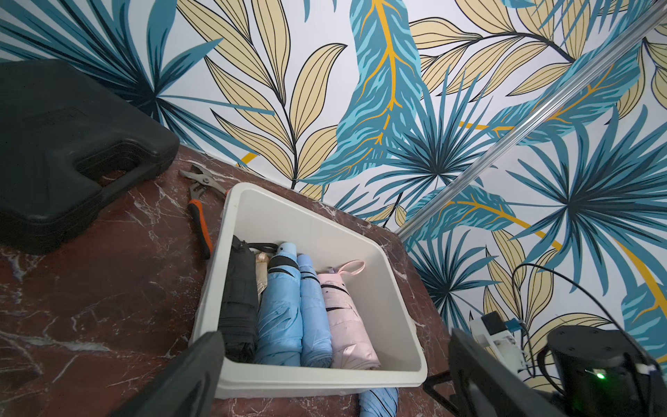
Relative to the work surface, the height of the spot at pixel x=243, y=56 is 20.3 centimetres.
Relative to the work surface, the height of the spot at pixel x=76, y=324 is 0.0 centimetres.
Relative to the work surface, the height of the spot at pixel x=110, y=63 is 6.7 centimetres.
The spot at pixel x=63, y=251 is 0.0 centimetres above the work surface.
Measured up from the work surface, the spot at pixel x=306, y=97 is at 20.9 centimetres.
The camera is 33.9 centimetres above the work surface.
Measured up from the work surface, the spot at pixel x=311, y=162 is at 8.0 centimetres.
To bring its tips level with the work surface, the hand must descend 26.3 centimetres.
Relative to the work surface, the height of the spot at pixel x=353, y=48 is 34.3 centimetres.
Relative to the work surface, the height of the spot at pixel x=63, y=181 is 6.5 centimetres.
